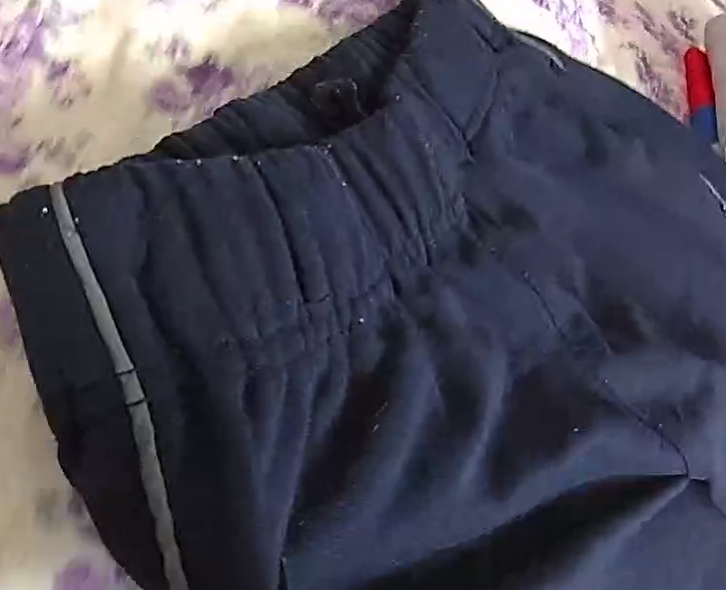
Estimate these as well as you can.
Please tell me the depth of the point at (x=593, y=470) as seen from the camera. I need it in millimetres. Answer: around 188 millimetres
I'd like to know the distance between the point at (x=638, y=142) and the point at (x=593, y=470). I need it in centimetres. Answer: around 16.8 centimetres
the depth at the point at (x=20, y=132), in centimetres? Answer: around 17.1 centimetres
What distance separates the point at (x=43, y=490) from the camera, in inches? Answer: around 5.5 inches
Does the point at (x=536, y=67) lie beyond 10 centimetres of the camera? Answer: yes
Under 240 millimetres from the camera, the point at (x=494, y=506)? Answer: yes
